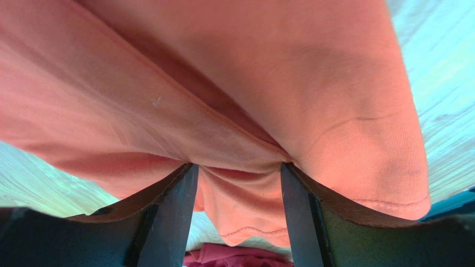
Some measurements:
Depth to the cloth at (x=235, y=86), please. Answer in cm. Answer in JSON.

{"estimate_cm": 10.3}

Estimate how far the cloth at (x=235, y=86) sits to the left or right of the gripper tips. Answer in cm. Answer in JSON. Count right as positive.

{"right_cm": -0.2}

